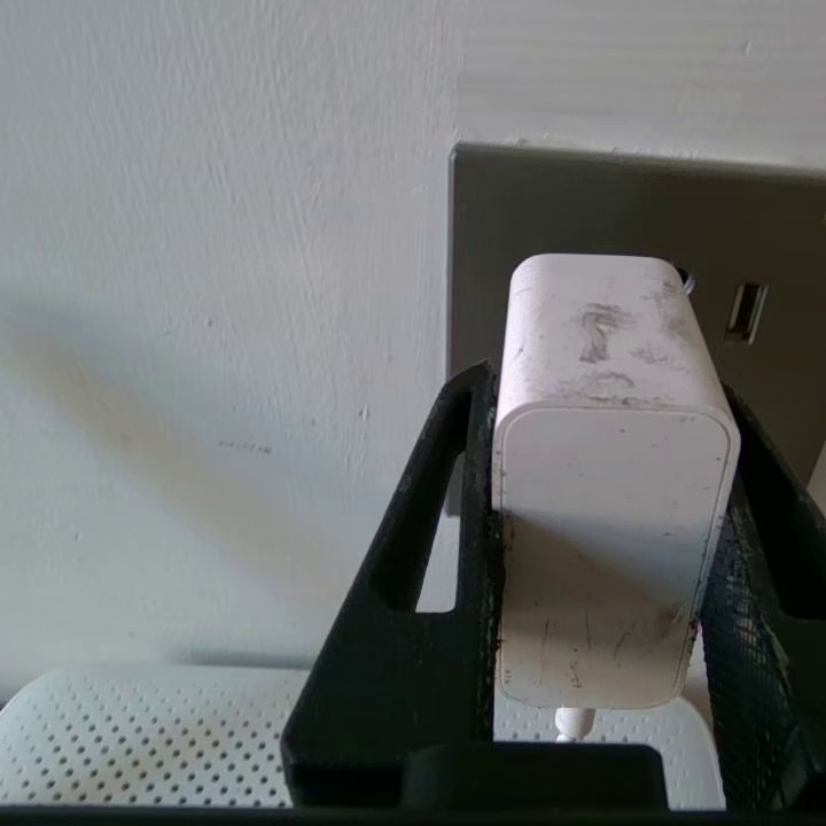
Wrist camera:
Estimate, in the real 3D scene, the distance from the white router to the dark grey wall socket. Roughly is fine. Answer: Straight-line distance, the white router to the dark grey wall socket: 21 cm.
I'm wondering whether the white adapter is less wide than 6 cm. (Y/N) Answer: Y
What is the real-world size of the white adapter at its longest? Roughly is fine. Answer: The longest visible dimension of the white adapter is 7 cm.
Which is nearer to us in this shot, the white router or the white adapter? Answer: Out of the white router and the white adapter, closest to the camera is the white adapter.
